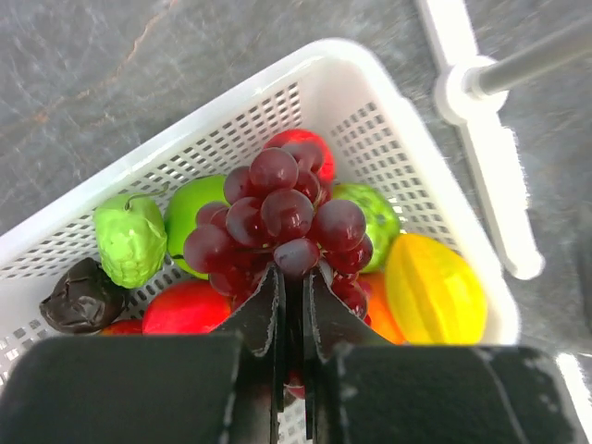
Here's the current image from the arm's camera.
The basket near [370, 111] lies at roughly 10.0 in from the camera.
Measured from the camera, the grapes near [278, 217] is 5.2 in away.
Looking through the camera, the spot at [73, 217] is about 9.1 in away.
